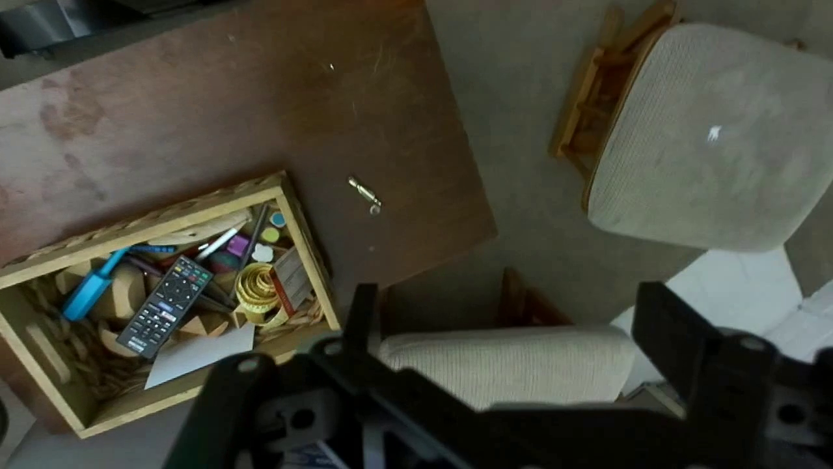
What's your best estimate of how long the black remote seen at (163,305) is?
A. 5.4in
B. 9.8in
A

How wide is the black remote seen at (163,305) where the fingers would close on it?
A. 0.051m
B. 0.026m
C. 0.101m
A

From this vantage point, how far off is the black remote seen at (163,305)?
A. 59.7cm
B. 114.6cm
A

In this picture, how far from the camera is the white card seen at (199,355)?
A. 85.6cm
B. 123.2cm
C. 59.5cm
C

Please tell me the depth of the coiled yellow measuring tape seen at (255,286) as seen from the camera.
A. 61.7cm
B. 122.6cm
A

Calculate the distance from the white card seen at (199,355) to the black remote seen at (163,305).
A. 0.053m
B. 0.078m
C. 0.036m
B

